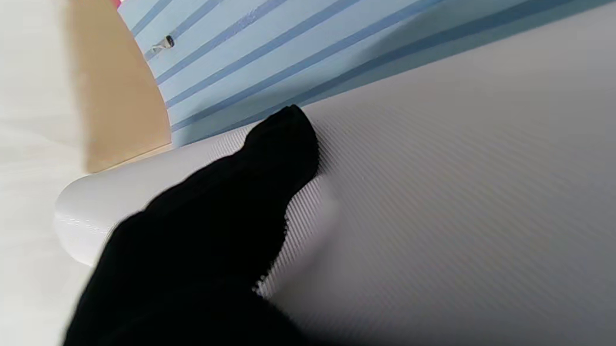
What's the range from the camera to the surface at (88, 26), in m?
0.436
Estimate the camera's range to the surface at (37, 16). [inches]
17.4
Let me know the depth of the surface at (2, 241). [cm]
44.6
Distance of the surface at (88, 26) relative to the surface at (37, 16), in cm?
8.3
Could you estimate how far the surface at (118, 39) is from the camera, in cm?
45.7
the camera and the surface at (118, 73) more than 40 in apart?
no
